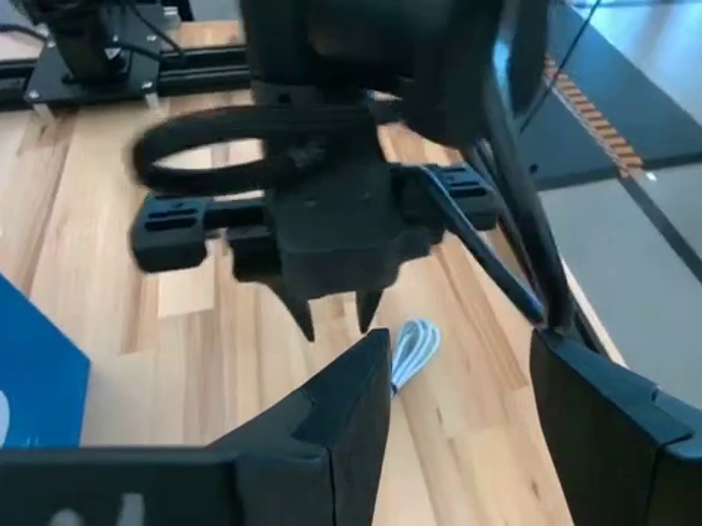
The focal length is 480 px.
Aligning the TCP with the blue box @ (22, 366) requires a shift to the left.
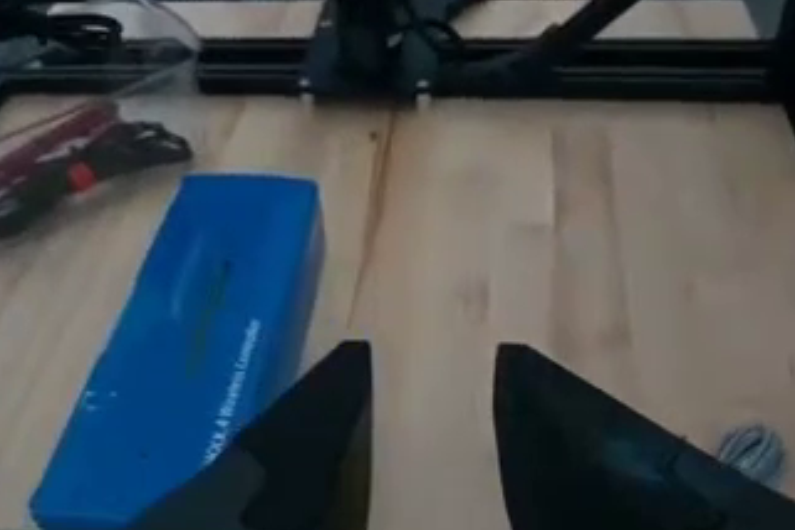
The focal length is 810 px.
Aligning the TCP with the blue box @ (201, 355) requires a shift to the left.
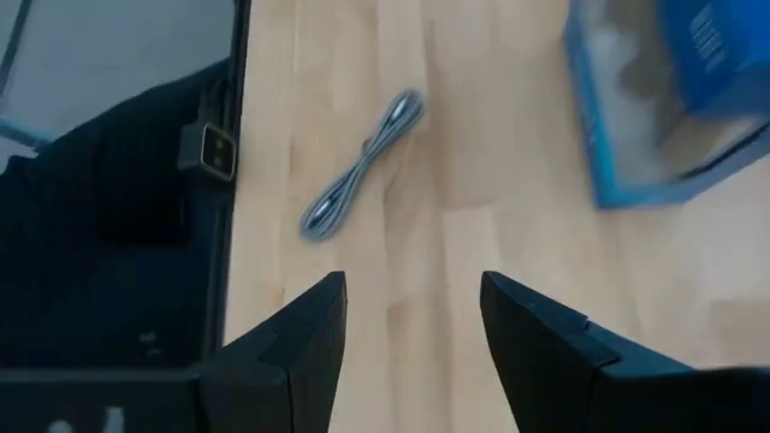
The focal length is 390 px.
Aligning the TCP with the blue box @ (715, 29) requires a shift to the right.
